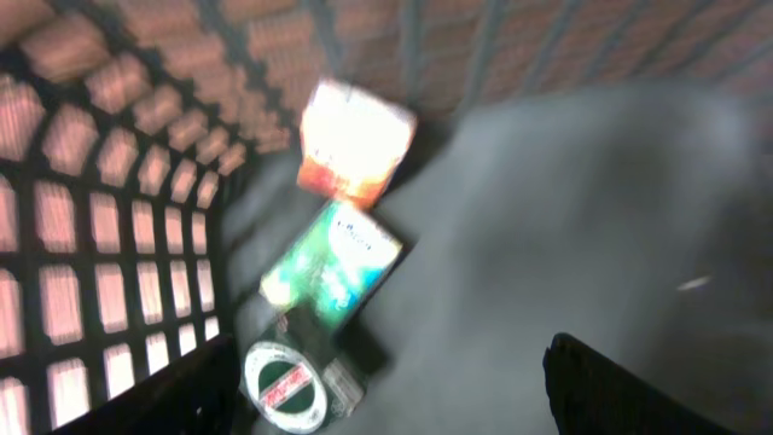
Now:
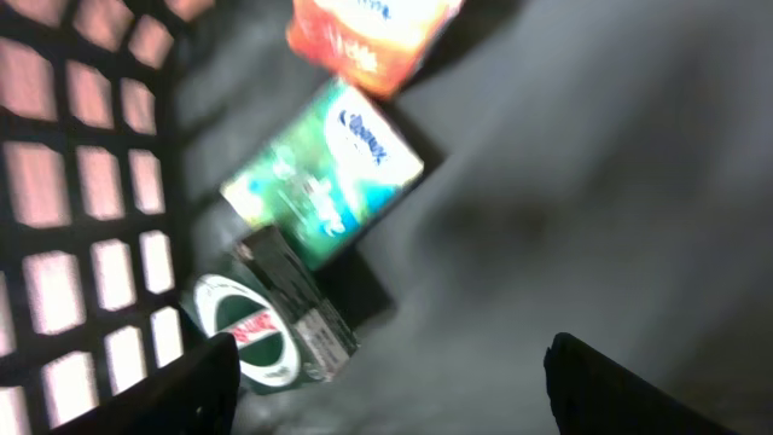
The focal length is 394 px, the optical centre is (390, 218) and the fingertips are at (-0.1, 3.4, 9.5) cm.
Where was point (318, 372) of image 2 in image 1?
[341, 411]
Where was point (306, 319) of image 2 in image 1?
[331, 366]
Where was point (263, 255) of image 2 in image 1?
[297, 323]
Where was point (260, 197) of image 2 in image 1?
[287, 287]
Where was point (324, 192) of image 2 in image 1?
[333, 278]
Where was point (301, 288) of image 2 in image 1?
[324, 345]
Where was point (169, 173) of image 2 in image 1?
[216, 279]
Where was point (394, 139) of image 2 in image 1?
[379, 232]
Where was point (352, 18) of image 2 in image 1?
[340, 163]
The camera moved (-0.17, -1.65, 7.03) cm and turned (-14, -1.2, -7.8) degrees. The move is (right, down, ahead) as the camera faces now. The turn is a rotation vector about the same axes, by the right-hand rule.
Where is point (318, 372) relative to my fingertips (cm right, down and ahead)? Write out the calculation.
Same point in image 1: (341, 411)
Lens distortion: small
Without the rotation = (341, 411) rotated by (14, 1.2, 7.8) degrees = (336, 295)
Disparity in y = 295 - 372 = -77 px
Pixels from centre = 295 - 218 = 77 px
Depth = (focal length * move down - pixels from centre * move ahead) / disparity = (394 * (-1.65) - 77 * 7.03) / (-77) = (-650.1 - 541.31) / (-77) = -1191.41 / (-77) = 15.5 cm
Right of the camera = (x - centre x) * depth / focal length = (318 - 390) * 15.5 / 394 = -2.8 cm
Down from the camera = (y - centre y) * depth / focal length = (372 - 218) * 15.5 / 394 = 6.1 cm
From the fingertips = (right, down, depth) - fingertips = (-2.8, 6.1, 15.5) - (-0.1, 3.4, 9.5) = (-2.7, 2.7, 6.0) cm
Is that point where the fingertips would close? no
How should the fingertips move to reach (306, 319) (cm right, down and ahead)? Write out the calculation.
Same point in image 1: (331, 366)
Lens distortion: small
Without the rotation = (331, 366) rotated by (14, 1.2, 7.8) degrees = (330, 255)
Disparity in y = 255 - 319 = -64 px
Pixels from centre = 255 - 218 = 37 px
Depth = (focal length * move down - pixels from centre * move ahead) / disparity = (394 * (-1.65) - 37 * 7.03) / (-64) = (-650.1 - 260.11) / (-64) = -910.21 / (-64) = 14.2 cm
Right of the camera = (x - centre x) * depth / focal length = (306 - 390) * 14.2 / 394 = -3.0 cm
Down from the camera = (y - centre y) * depth / focal length = (319 - 218) * 14.2 / 394 = 3.6 cm
From the fingertips = (right, down, depth) - fingertips = (-3.0, 3.6, 14.2) - (-0.1, 3.4, 9.5) = (-2.9, 0.2, 4.7) cm
Is that point where the fingertips would close? no
